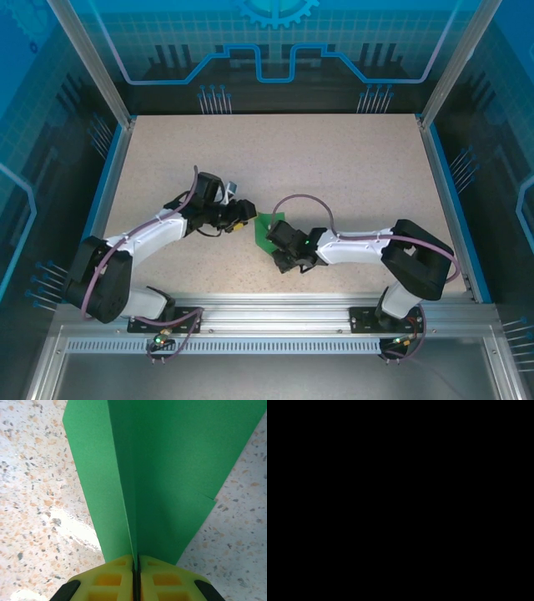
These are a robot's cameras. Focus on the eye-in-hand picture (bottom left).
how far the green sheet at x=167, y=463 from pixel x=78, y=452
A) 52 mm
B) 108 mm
A
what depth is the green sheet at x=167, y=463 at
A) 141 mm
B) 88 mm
B
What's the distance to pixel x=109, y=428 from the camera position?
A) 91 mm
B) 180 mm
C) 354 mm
A
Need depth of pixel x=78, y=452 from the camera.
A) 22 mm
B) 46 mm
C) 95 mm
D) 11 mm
C
